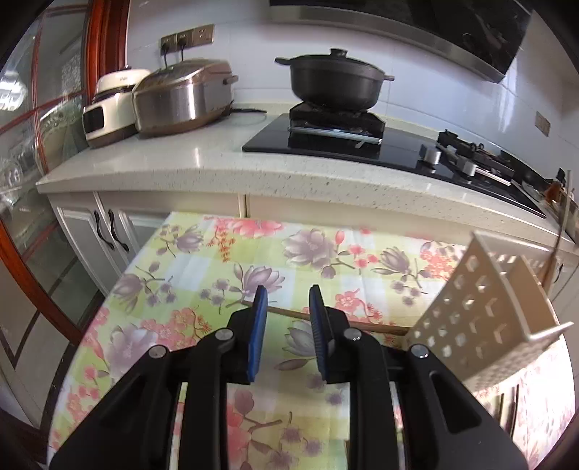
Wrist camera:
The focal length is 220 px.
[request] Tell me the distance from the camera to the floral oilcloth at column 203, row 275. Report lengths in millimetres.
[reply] The depth is 267 mm.
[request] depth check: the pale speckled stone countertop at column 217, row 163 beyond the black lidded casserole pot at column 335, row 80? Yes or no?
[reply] no
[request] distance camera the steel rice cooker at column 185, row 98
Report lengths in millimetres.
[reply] About 430 mm from the camera.
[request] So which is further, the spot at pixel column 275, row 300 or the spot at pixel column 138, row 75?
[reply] I think the spot at pixel column 138, row 75.
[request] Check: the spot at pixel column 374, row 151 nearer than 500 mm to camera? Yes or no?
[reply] yes
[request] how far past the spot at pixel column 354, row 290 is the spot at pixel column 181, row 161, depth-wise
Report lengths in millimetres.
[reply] It's 63 mm deeper.
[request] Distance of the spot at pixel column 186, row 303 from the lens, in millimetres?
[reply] I'd estimate 232 mm.
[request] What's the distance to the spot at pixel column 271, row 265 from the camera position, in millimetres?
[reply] Maybe 285 mm.
